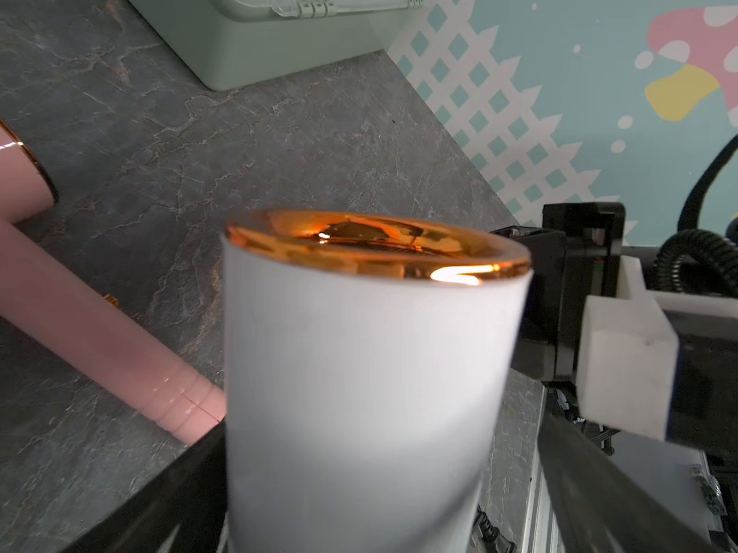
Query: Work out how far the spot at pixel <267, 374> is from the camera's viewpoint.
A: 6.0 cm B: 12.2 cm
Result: A: 6.0 cm
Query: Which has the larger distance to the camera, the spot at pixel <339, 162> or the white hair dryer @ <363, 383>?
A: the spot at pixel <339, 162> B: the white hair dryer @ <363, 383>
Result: A: the spot at pixel <339, 162>
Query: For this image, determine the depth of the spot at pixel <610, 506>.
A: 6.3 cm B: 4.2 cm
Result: A: 6.3 cm
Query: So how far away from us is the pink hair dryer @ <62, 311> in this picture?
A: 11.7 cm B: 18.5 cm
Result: B: 18.5 cm
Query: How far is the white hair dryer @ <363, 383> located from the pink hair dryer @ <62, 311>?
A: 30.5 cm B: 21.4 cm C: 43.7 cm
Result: B: 21.4 cm
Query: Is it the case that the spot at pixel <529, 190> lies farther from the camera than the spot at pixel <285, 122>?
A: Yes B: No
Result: A: Yes
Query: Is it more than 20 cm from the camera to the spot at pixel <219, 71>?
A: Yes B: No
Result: A: Yes
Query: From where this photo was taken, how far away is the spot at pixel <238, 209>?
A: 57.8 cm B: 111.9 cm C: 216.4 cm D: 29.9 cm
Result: D: 29.9 cm
